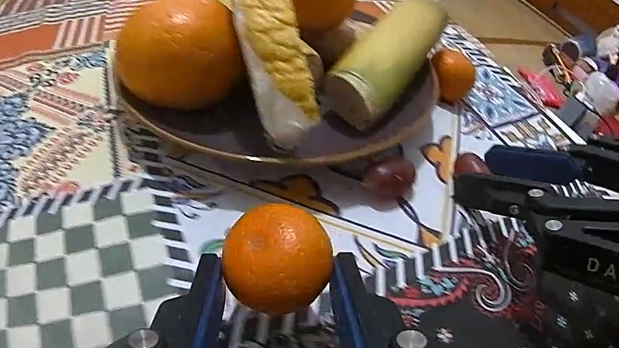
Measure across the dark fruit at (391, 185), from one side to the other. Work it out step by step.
Real span ≈ 1.9 cm
Opposite edges: (384, 160), (395, 199)
Span in pixels = √((395 − 384)² + (199 − 160)²) = 41 px
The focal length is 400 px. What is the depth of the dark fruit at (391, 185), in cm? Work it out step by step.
Depth = focal length × real span ÷ span in pixels = 400 × 1.9 ÷ 41 = 18.5 cm
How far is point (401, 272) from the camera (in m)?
0.156
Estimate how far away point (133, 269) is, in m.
0.148
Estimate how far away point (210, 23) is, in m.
0.172
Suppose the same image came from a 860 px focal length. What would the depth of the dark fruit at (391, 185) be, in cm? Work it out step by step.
Depth = focal length × real span ÷ span in pixels = 860 × 1.9 ÷ 41 = 39.9 cm
